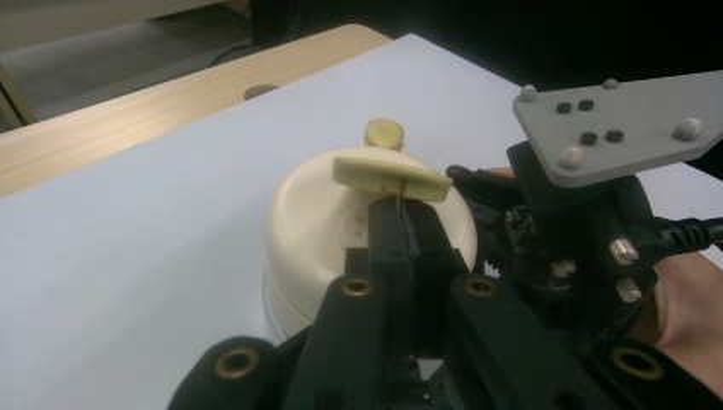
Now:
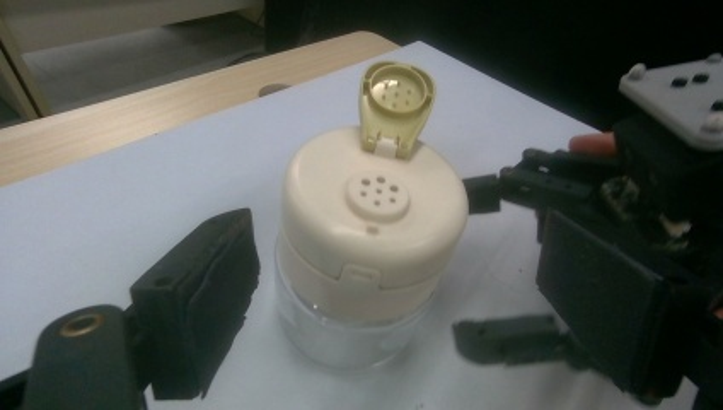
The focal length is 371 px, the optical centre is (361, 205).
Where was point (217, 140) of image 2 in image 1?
[201, 150]
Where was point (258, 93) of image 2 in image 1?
[244, 95]
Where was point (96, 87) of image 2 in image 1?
[79, 86]
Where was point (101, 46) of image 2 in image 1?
[82, 43]
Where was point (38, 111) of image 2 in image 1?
[19, 115]
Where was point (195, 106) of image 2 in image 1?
[177, 112]
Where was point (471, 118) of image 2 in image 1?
[467, 115]
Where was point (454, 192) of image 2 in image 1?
[457, 219]
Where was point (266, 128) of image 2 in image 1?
[253, 135]
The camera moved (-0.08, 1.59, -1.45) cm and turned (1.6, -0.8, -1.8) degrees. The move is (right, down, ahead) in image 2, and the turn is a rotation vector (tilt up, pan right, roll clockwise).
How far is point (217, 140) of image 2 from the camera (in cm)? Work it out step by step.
Same point in image 1: (201, 150)
Lens distortion: small
With the camera's turn undone = (201, 150) rotated by (-1.6, 0.8, 1.8) degrees = (209, 156)
Disparity in y = 156 - 140 = 16 px
Pixels from centre = 156 - 205 = -49 px
Depth = (focal length * move down - pixels from centre * move ahead) / disparity = (371 * 1.59 - (-49) * (-1.45)) / 16 = (589.89 - 71.05) / 16 = 518.84 / 16 = 32.4 cm
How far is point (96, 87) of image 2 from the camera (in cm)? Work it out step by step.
Same point in image 1: (79, 86)
Lens distortion: small
With the camera's turn undone = (79, 86) rotated by (-1.6, 0.8, 1.8) degrees = (93, 90)
Disparity in x = 93 - 96 = -3 px, too small to triangulate
Depth: about 140.1 cm
